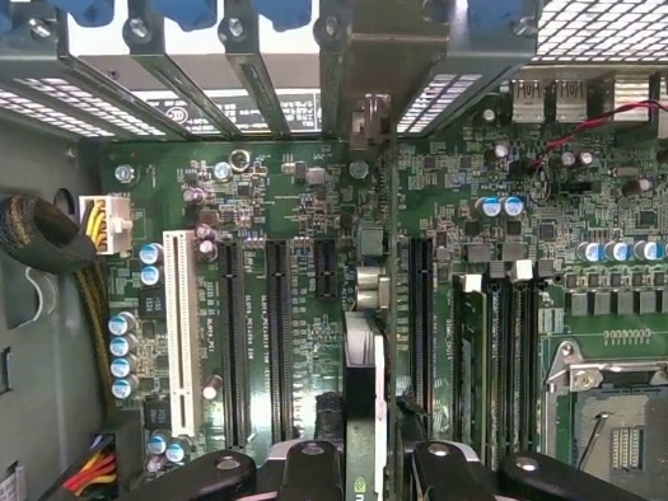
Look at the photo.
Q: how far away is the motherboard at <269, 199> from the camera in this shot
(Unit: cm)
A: 21.8
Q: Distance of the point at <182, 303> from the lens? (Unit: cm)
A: 20.8
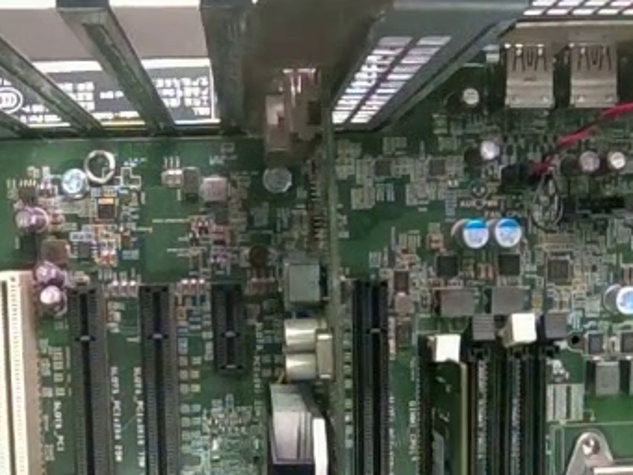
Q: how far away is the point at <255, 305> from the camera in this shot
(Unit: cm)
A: 21.3
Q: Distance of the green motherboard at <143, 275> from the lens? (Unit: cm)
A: 21.0
